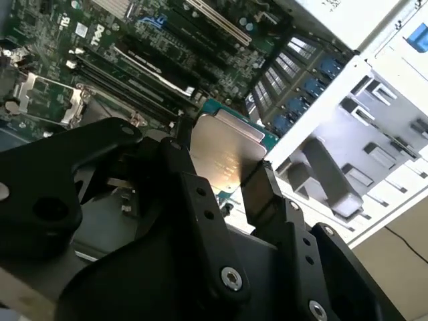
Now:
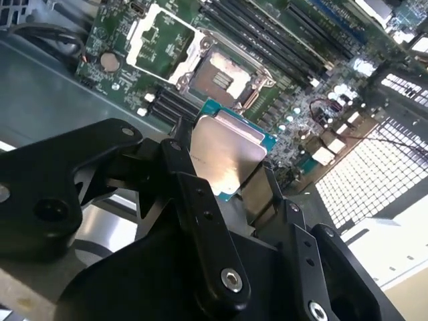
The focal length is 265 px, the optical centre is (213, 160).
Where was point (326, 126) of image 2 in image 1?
hidden
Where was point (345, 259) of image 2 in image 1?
on the gripper
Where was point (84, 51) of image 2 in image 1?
out of view
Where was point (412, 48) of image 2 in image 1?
[245, 99]
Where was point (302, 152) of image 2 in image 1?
hidden
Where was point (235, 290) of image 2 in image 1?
on the gripper
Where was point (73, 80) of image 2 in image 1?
out of view
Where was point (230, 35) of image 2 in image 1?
[103, 89]
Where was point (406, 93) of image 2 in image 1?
hidden
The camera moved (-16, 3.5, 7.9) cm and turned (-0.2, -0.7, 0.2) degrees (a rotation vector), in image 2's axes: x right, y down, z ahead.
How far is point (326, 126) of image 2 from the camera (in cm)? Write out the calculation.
Same point in image 1: hidden, so can't triangulate
Depth ≈ 32.2 cm
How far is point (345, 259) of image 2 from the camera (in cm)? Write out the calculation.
Same point in image 1: it moves with the camera, so can't triangulate
Depth ≈ 9.8 cm
